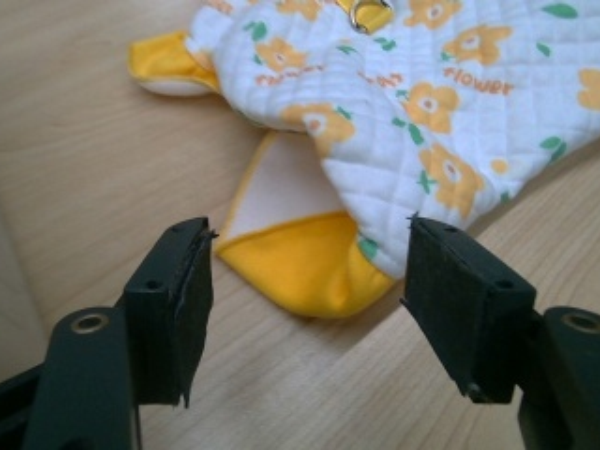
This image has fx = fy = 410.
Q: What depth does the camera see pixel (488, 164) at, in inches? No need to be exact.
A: About 7 inches from the camera.
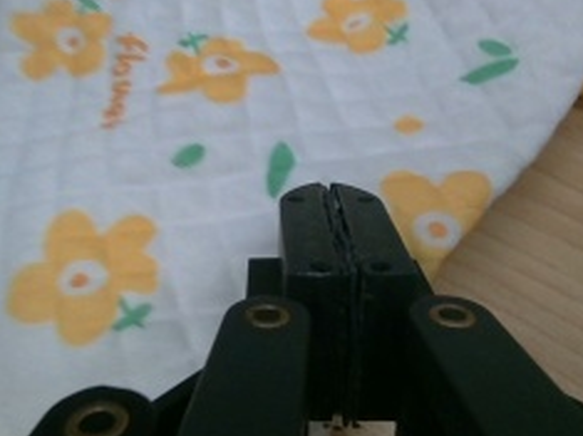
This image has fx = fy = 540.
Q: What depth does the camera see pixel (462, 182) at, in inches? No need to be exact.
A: About 5 inches from the camera.
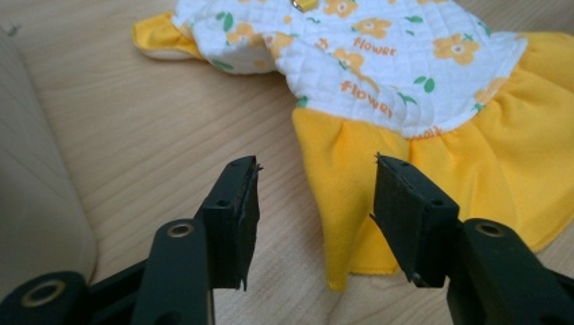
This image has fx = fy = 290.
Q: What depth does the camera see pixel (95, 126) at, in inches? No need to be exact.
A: About 7 inches from the camera.
